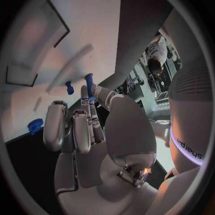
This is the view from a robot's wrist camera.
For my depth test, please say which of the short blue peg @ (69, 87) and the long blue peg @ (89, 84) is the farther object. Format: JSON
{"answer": "long blue peg"}

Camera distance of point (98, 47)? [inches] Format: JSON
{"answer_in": 3.3}

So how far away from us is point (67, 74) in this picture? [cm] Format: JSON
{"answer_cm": 8.8}

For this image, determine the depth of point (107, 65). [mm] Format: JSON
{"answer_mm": 151}

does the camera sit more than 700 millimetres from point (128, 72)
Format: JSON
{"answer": false}

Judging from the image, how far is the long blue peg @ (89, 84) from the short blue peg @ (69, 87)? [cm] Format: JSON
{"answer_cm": 4.2}

